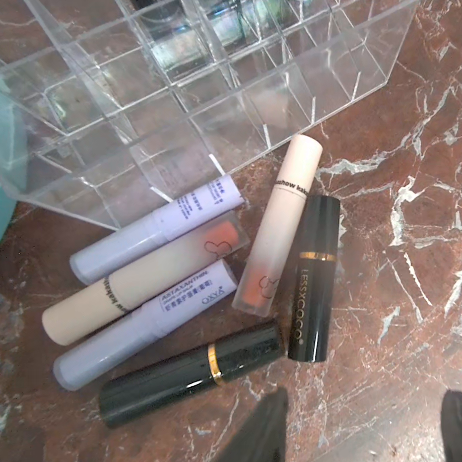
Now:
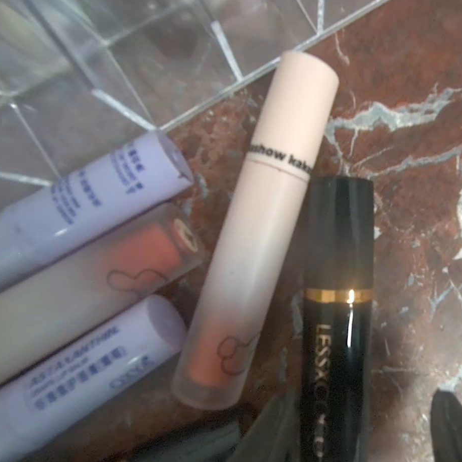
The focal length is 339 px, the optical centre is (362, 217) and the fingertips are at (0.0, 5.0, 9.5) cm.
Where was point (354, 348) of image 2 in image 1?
[327, 284]
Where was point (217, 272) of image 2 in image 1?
[258, 244]
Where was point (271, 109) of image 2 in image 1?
[288, 162]
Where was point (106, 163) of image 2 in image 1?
[205, 189]
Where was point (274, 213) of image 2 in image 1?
[289, 215]
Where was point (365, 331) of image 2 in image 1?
[331, 277]
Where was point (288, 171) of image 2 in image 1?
[296, 193]
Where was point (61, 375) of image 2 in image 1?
[178, 293]
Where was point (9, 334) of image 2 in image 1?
[154, 273]
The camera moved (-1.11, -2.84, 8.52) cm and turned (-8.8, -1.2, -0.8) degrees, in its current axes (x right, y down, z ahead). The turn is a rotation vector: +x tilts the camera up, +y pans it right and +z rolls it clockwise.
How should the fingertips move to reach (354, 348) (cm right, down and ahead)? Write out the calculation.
Match in image 1: (327, 284)
Lens distortion: small
With the camera's turn undone = (327, 284) rotated by (8.8, 1.2, 0.8) degrees = (334, 231)
Disparity in y = 231 − 348 = -117 px
Pixels from centre = 231 − 217 = 14 px
Depth = (focal length × move down − pixels from centre × move ahead) ÷ disparity = (339 × (-2.84) − 14 × 8.52) ÷ (-117) = (-962.76 − 119.28) ÷ (-117) = -1082.04 ÷ (-117) = 9.2 cm
Right of the camera ≈ -0.2 cm
Down from the camera ≈ 3.3 cm
Offset = (right, down, depth) − fingertips = (-0.2, 3.3, 9.2) − (0.0, 5.0, 9.5) = (-0.2, -1.7, -0.3) cm
Would closing now pinch that exact spot? maybe
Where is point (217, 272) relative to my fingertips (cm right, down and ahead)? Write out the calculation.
Match in image 1: (258, 244)
Lens distortion: small
With the camera's turn undone = (258, 244) rotated by (8.8, 1.2, 0.8) degrees = (266, 190)
Disparity in y = 190 − 272 = -82 px
Pixels from centre = 190 − 217 = -27 px
Depth = (focal length × move down − pixels from centre × move ahead) ÷ disparity = (339 × (-2.84) − (-27) × 8.52) ÷ (-82) = (-962.76 − (-230.04)) ÷ (-82) = -732.72 ÷ (-82) = 8.9 cm
Right of the camera = (x − centre x) × depth ÷ focal length = (217 − 362) × 8.9 ÷ 339 = -3.8 cm
Down from the camera = (y − centre y) × depth ÷ focal length = (272 − 217) × 8.9 ÷ 339 = 1.4 cm
Offset = (right, down, depth) − fingertips = (-3.8, 1.4, 8.9) − (0.0, 5.0, 9.5) = (-3.8, -3.6, -0.6) cm
Would closing now pinch that exact spot? no
